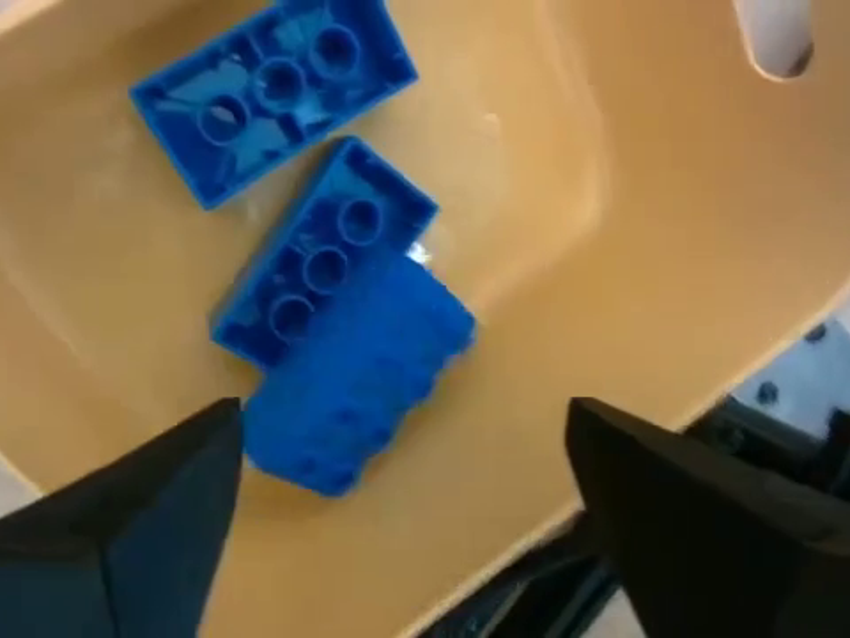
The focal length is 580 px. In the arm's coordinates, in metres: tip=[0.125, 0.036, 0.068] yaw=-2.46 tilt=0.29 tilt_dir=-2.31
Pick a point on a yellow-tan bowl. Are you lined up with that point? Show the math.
Yellow-tan bowl: at (613, 211)
Going straight down, the gripper lands at: (341, 340)
Error right in the image ≈ 0.100 m
Error up in the image ≈ 0.027 m
Image right, in the arm's axes = (cos(yaw), sin(yaw)) = (cos(-2.46), sin(-2.46)) = (-0.777, -0.630)
Image up, in the arm's axes = (-sin(yaw), cos(yaw)) = (0.630, -0.777)
Move = error right × image right + error up × image up = 0.100 × (-0.777, -0.630) + 0.027 × (0.630, -0.777) = (-0.061, -0.084) m
Goal = tip + move = (0.125, 0.036) + (-0.061, -0.084) = (0.064, -0.048) m
Distance to move = √((-0.061)² + (-0.084)²) = 0.104 m
Lined up (within 0.02 m)? 0.104 ≥ 0.02, so no
